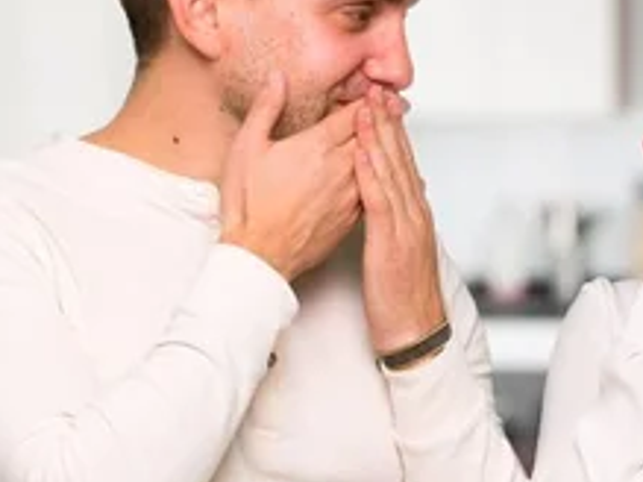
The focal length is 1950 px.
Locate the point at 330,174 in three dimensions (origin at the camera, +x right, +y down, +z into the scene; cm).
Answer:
(1, -5, 152)

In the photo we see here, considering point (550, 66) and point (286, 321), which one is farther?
point (550, 66)

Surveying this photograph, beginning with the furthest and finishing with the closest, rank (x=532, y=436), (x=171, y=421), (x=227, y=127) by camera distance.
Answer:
1. (x=532, y=436)
2. (x=227, y=127)
3. (x=171, y=421)

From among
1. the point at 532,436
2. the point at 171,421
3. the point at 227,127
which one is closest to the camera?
the point at 171,421

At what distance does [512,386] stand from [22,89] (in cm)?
174

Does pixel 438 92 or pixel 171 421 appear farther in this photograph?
pixel 438 92

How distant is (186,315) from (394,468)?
0.27 metres

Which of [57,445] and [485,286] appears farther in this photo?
[485,286]

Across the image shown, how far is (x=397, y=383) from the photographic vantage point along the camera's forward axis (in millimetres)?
1587

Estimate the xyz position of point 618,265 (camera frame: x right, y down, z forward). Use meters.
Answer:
(0.92, 0.08, 6.04)

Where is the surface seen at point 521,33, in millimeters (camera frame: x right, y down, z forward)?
(566, -590, 5509)

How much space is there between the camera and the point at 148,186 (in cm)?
163

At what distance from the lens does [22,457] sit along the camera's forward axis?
4.59 ft

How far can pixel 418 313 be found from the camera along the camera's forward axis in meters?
1.58

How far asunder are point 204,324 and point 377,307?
0.19m

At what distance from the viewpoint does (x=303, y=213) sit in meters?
1.51

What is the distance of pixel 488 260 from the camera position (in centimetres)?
605

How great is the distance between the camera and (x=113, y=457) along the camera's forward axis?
1.38 m

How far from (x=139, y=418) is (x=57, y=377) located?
10 centimetres

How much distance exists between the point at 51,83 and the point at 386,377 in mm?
4236

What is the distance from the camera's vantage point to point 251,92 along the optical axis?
5.24ft

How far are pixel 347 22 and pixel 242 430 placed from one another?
34 centimetres

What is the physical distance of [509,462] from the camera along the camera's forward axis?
1626mm
